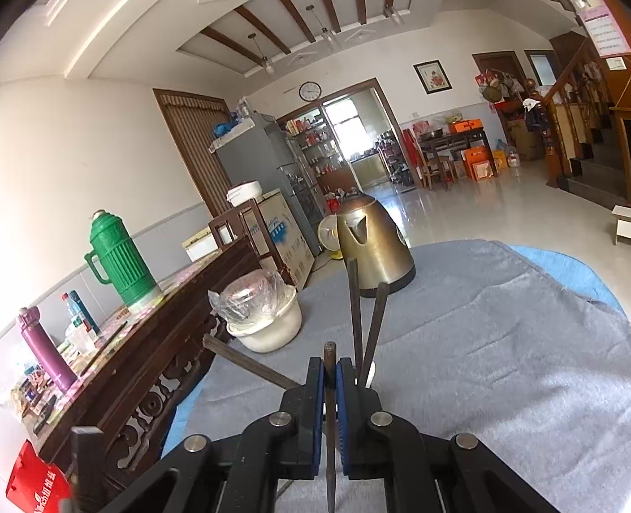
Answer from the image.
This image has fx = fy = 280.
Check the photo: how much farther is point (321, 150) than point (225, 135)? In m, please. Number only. 1.70
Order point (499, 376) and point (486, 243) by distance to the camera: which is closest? point (499, 376)
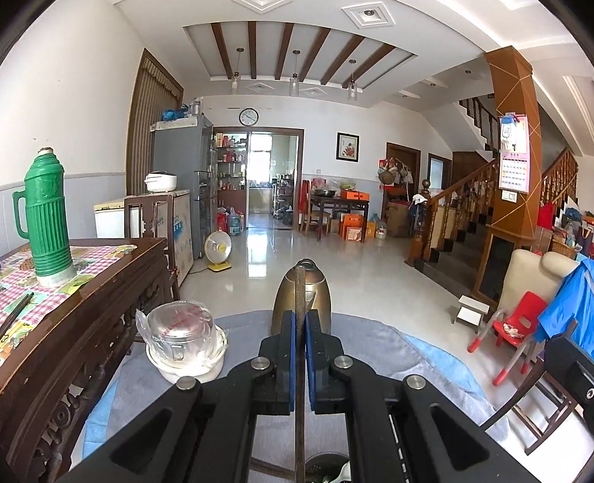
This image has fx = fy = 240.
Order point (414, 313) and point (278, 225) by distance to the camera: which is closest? point (414, 313)
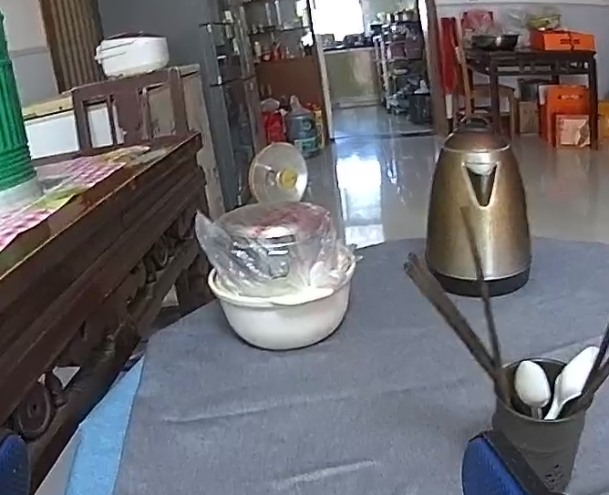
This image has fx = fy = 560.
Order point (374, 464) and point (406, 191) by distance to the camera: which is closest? point (374, 464)
